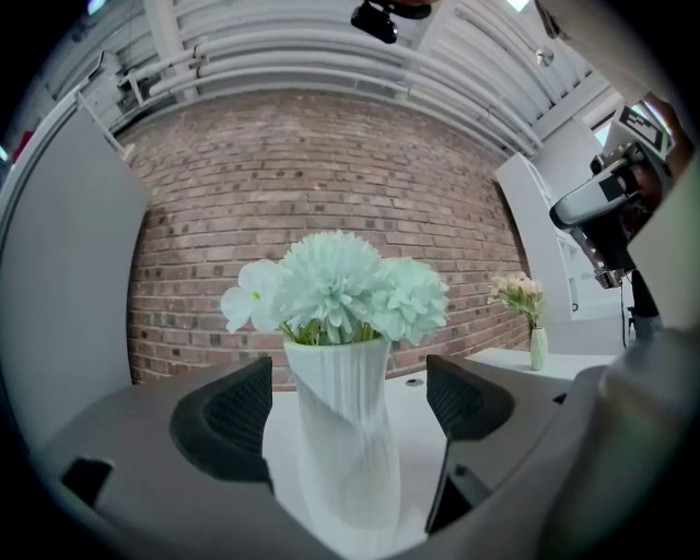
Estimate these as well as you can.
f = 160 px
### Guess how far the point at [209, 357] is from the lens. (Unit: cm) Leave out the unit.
41.9

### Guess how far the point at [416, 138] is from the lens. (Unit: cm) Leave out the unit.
84.1

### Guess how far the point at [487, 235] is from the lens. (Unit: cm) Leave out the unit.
79.2

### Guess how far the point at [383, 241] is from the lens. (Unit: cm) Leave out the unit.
62.5

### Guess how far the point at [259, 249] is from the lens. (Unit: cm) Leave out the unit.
51.9

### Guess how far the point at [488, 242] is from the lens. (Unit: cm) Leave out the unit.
78.2

